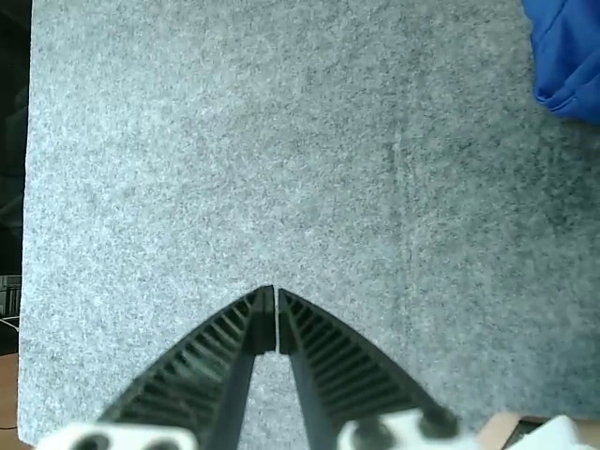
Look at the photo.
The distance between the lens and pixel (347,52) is 0.289 m.
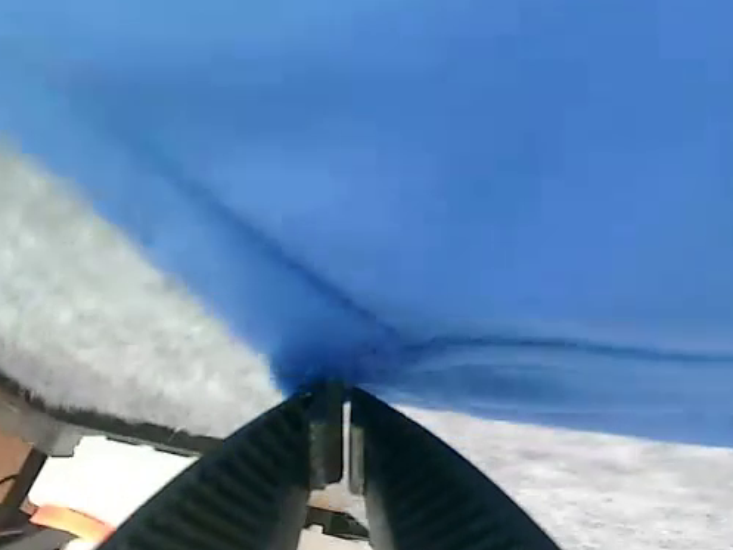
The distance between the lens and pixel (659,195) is 0.073 m.
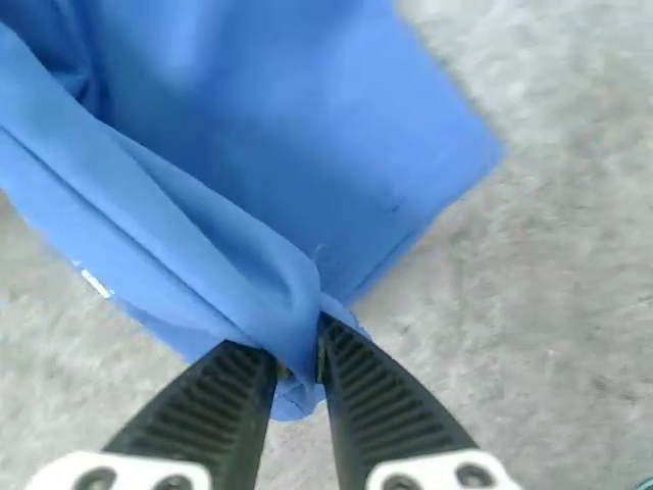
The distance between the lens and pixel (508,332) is 0.208 m.
